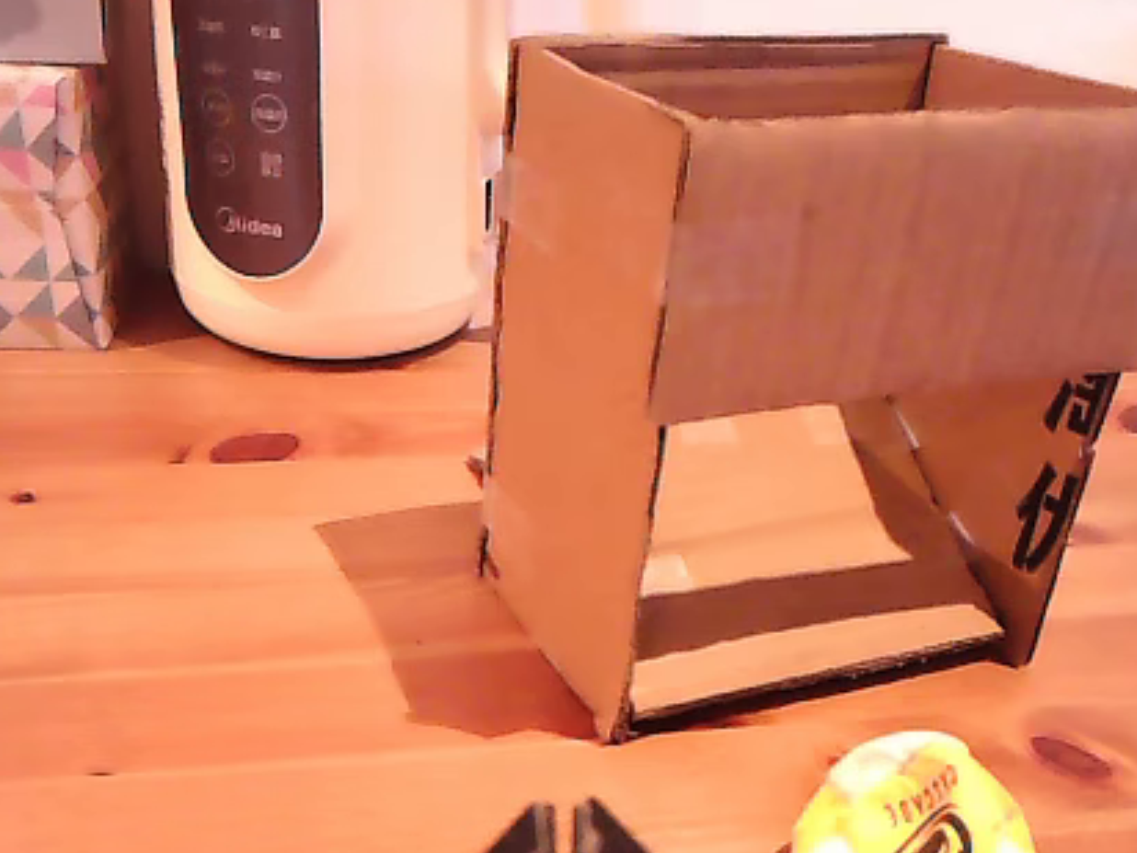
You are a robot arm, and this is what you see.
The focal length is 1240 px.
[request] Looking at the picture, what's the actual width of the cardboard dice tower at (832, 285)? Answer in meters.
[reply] The breadth of the cardboard dice tower at (832, 285) is about 0.178 meters.
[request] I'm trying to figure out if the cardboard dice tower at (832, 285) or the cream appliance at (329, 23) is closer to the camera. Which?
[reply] Between the cream appliance at (329, 23) and the cardboard dice tower at (832, 285), the nearer to the camera turns out to be the cardboard dice tower.
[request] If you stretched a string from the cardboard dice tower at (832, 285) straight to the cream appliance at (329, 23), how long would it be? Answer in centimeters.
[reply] The 3D distance between the cardboard dice tower at (832, 285) and the cream appliance at (329, 23) comes to 29.1 centimeters.
